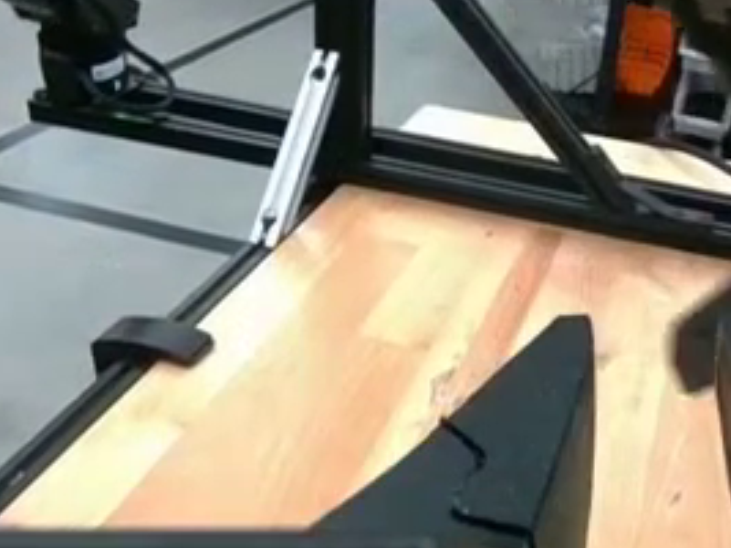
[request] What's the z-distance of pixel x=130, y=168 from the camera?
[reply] 2.69 m
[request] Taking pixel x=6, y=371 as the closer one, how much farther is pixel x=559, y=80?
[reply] 0.87 m
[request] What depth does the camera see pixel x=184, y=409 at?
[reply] 0.50 m
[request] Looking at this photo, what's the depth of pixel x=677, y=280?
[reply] 0.60 m
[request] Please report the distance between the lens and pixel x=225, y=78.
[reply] 3.17 m
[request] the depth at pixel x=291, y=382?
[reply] 0.52 m
